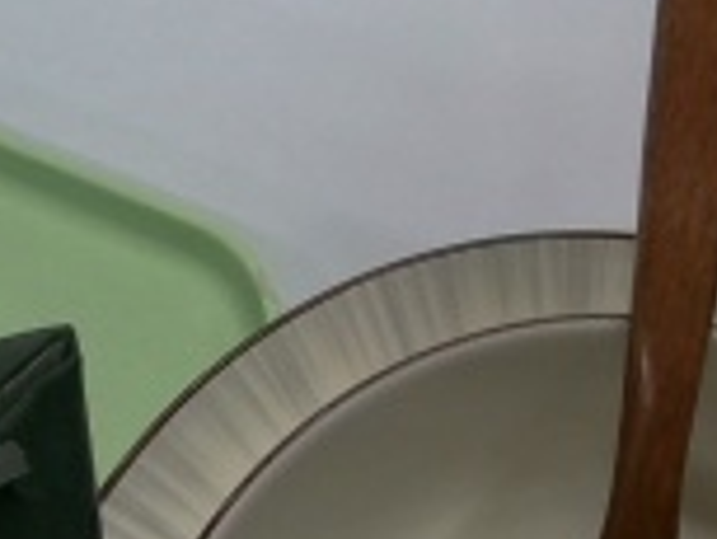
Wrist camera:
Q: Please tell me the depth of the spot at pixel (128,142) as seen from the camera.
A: Close to 25.6 cm.
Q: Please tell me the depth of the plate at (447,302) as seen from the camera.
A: Close to 19.2 cm.
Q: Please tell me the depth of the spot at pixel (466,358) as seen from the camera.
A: Close to 13.1 cm.
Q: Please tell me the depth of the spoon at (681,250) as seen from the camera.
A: Close to 12.7 cm.
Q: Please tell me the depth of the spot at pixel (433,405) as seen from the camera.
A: Close to 13.3 cm.
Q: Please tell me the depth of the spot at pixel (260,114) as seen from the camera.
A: Close to 25.6 cm.
